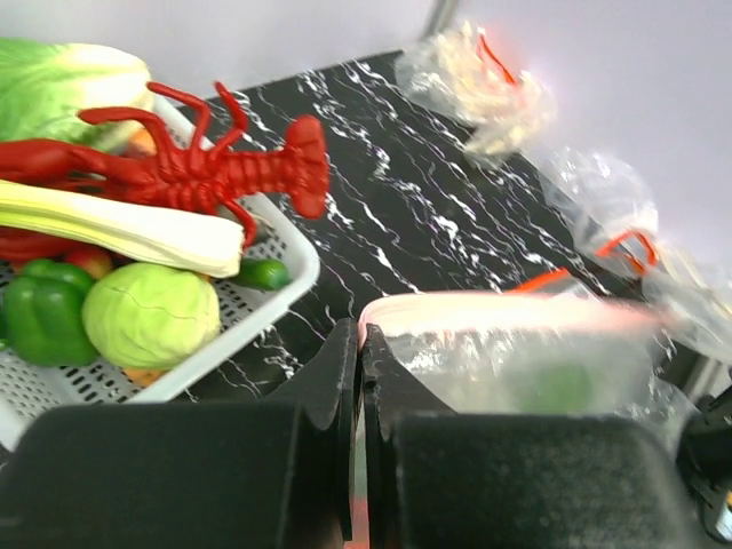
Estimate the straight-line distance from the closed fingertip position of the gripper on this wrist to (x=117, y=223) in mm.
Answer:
264

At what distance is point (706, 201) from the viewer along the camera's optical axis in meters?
0.67

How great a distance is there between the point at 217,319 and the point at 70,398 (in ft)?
0.49

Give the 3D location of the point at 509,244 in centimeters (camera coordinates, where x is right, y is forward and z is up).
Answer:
(20.9, 65.5, 5.1)

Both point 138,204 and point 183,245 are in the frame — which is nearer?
point 183,245

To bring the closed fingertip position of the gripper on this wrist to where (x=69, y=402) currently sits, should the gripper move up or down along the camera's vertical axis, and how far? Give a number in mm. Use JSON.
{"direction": "down", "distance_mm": 86}

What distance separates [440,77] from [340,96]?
0.19m

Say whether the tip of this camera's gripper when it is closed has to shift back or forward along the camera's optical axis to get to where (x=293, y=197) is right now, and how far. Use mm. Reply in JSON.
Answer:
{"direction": "forward", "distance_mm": 229}

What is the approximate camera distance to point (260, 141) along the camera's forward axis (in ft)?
2.03

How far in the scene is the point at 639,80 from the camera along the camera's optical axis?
2.185 feet

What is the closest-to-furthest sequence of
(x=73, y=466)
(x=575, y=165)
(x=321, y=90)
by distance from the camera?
(x=73, y=466), (x=575, y=165), (x=321, y=90)

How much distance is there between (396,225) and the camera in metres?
0.61

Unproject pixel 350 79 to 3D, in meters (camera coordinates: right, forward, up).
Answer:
(-0.029, 0.760, 0.341)

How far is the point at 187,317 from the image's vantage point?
33.2cm

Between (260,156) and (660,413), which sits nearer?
(260,156)

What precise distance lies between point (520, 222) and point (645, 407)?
11.99 inches

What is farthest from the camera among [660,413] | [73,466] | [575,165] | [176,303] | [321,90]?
[321,90]

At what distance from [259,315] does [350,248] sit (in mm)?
223

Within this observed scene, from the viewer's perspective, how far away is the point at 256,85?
2.234 feet

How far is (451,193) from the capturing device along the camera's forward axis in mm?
676

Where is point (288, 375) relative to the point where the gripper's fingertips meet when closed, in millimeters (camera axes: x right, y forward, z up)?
(-78, 305, -80)

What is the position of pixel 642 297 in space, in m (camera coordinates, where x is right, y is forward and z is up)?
(0.418, 0.672, -0.029)

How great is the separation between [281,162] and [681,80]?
60.9 cm

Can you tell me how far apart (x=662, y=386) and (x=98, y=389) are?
0.65m

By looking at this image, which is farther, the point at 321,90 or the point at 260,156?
the point at 321,90

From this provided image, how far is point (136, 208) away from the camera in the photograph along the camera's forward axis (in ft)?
1.09

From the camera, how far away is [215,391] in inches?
16.75
